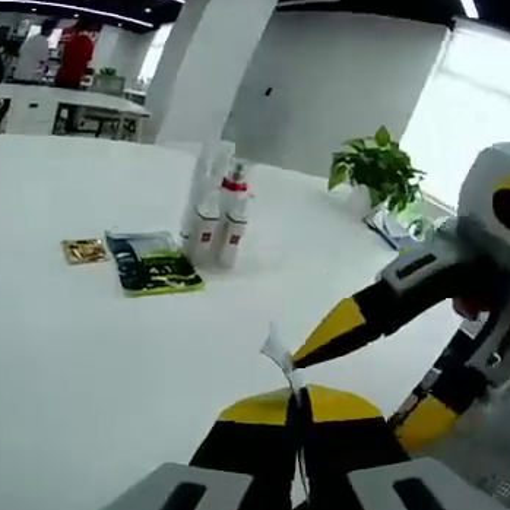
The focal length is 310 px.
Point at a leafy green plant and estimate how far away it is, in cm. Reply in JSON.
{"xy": [374, 162], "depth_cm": 112.9}
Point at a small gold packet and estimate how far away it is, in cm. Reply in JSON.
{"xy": [88, 250], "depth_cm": 37.1}
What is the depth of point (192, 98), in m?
2.48
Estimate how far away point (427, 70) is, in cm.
227.4
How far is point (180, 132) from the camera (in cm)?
259.2
